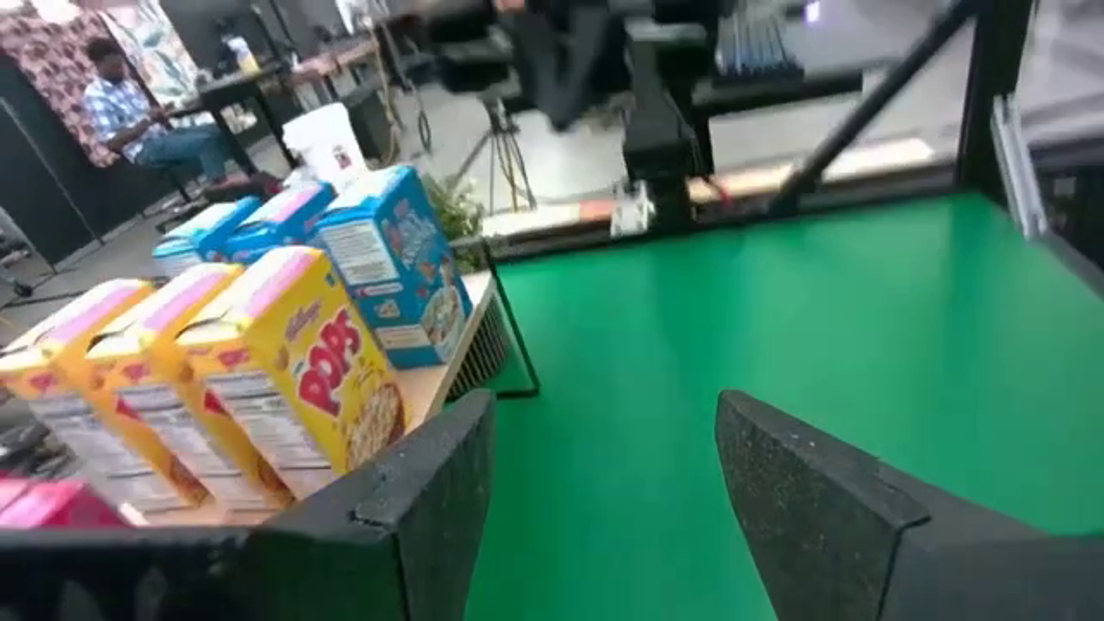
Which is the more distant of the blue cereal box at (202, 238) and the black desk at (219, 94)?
The black desk.
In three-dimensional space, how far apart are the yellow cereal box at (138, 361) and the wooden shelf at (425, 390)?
About 0.159 meters.
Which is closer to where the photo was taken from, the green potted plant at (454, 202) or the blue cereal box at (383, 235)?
The blue cereal box.
